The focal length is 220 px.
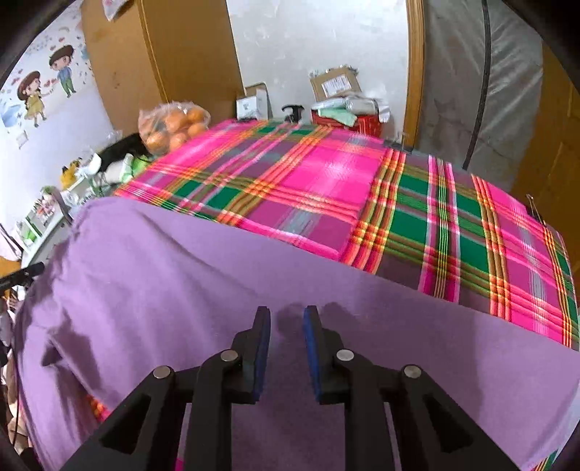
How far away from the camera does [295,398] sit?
11.1 centimetres

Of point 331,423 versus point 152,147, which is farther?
point 152,147

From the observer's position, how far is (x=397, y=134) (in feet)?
2.947

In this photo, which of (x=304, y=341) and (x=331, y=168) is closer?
(x=304, y=341)

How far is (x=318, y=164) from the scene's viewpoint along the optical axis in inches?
10.44

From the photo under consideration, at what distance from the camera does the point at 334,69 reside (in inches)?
28.83

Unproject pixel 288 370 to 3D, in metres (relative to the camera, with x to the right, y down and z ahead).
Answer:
(0.001, 0.071, 0.122)

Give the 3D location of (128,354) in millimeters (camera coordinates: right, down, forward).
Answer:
(-131, 82, 135)

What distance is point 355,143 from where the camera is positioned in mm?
298

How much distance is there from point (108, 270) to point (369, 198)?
0.304 meters

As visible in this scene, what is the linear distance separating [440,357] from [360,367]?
0.092 meters

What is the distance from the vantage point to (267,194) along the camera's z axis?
0.236 metres

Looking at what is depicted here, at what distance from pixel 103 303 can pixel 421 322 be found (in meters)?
0.290

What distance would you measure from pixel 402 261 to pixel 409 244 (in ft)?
0.073

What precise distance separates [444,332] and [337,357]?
102 mm

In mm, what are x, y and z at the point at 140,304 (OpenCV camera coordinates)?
(-132, 45, 164)

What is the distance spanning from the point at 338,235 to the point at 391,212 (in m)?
0.066

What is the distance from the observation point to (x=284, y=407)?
0.356 ft

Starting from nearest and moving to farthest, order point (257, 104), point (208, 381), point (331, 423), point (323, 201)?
point (208, 381), point (331, 423), point (323, 201), point (257, 104)

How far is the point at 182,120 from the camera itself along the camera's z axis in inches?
24.13

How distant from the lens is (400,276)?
0.157 m

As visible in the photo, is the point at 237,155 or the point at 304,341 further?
the point at 237,155

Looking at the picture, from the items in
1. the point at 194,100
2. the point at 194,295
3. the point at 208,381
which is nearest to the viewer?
the point at 208,381
